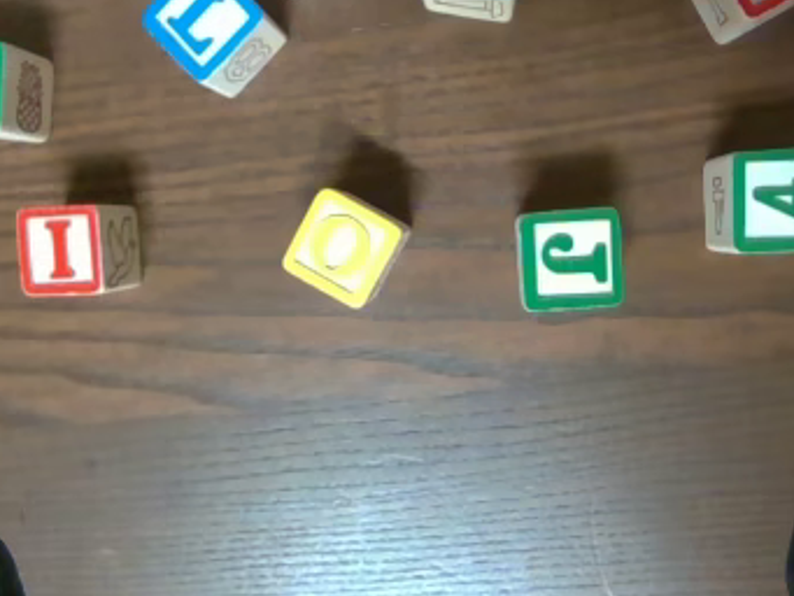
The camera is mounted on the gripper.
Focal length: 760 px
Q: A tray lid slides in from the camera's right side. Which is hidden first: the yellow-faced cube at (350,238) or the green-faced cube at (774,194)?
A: The green-faced cube
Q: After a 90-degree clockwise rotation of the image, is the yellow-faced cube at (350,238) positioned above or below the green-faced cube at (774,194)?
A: Above
